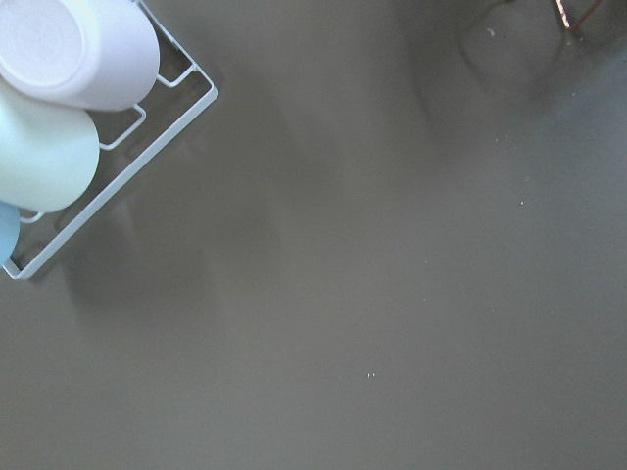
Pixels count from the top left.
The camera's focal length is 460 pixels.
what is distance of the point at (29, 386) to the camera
381 mm.
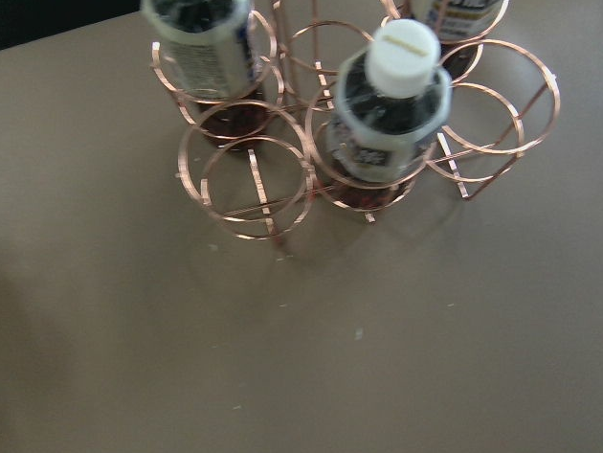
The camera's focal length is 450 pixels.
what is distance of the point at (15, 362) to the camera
409 mm.
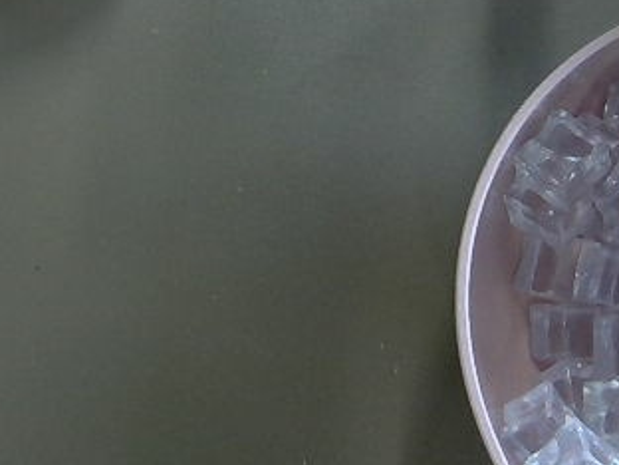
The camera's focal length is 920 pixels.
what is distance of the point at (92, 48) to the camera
382 mm.
